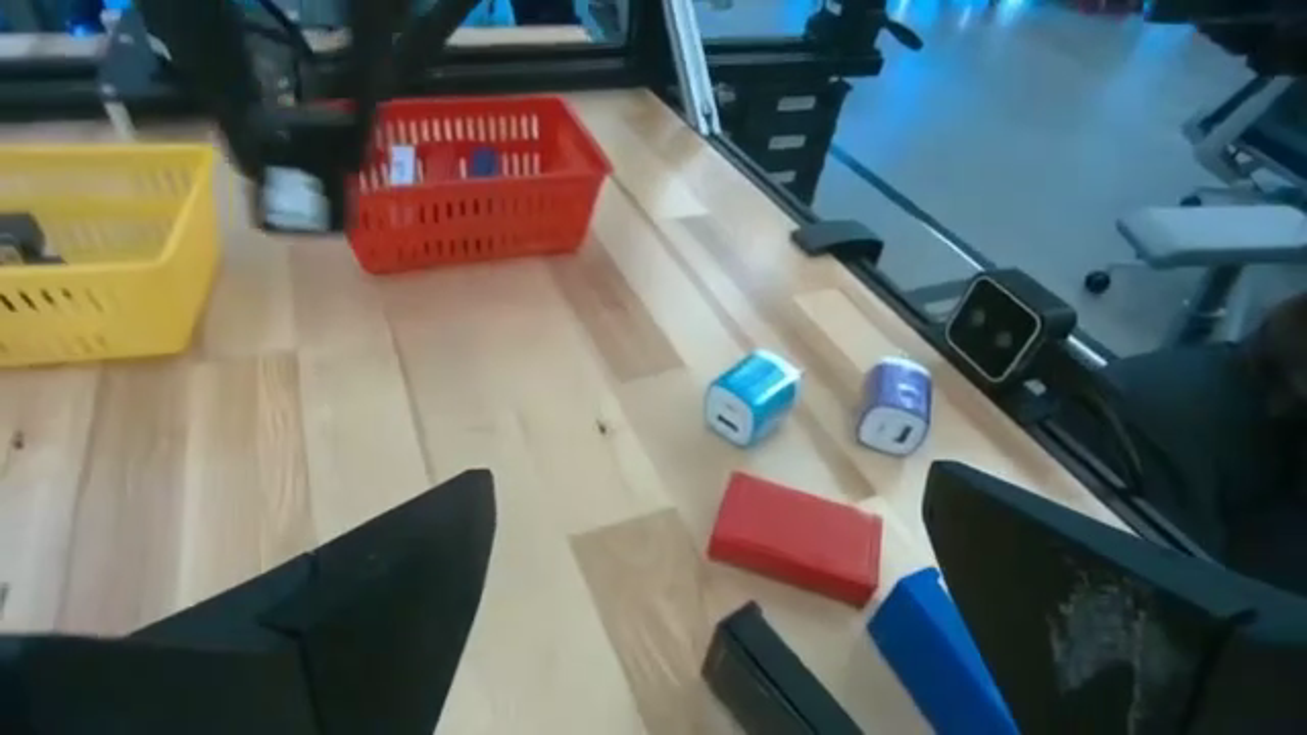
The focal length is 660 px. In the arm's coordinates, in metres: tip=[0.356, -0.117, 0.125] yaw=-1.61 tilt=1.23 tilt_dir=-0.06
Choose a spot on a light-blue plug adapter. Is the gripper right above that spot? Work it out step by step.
Light-blue plug adapter: at (754, 395)
Where the gripper would land: below the picture
Error right in the picture ≈ 0.038 m
Error up in the picture ≈ 0.143 m
Picture right, in the arm's axes = (cos(yaw), sin(yaw)) = (cos(-1.61), sin(-1.61)) = (-0.039, -0.999)
Picture up, in the arm's axes = (-sin(yaw), cos(yaw)) = (0.999, -0.039)
Move = error right · picture right + error up · picture up = 0.038 · (-0.039, -0.999) + 0.143 · (0.999, -0.039) = (0.141, -0.044) m
New position = tip + move = (0.356, -0.117) + (0.141, -0.044) = (0.497, -0.161) m
Length of the move = √(0.141² + (-0.044)²) = 0.148 m
Lined up (within 0.02 m)? 0.148 ≥ 0.02, so no
